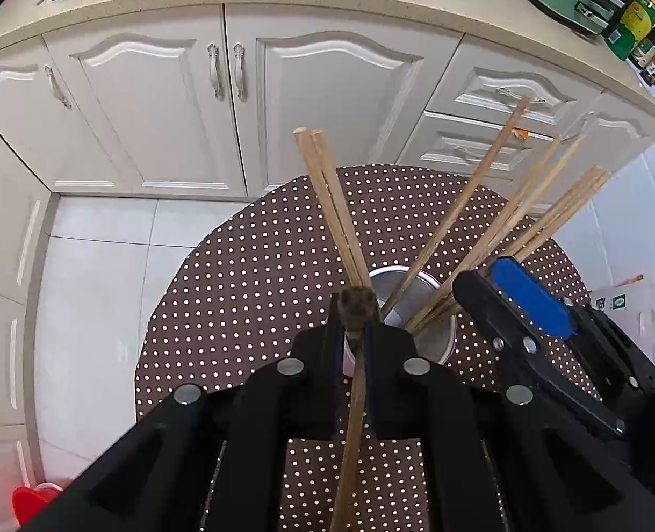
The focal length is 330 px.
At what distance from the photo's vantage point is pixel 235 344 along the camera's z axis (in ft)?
0.968

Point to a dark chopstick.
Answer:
(348, 452)

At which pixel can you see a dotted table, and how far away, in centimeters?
(254, 296), 31.0 centimeters

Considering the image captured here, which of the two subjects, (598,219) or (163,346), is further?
(598,219)

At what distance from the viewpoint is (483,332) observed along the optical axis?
132 mm

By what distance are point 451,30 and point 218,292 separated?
521 mm

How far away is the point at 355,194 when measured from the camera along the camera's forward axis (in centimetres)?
35.6

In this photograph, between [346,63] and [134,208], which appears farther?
[134,208]

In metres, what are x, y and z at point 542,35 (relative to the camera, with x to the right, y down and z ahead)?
(0.402, -0.420, 0.408)

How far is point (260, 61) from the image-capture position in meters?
0.498

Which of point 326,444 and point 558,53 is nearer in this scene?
point 326,444

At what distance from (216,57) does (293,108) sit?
20.0 cm

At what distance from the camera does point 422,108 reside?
2.017ft

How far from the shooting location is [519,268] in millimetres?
157

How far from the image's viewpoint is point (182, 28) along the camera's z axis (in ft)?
1.338

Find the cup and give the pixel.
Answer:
(434, 350)

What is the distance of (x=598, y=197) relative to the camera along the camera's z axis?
89.7 cm

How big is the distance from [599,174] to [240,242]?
0.303m

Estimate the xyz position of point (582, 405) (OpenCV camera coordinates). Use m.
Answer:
(0.099, 0.061, 0.095)

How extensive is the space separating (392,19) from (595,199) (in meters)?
1.040
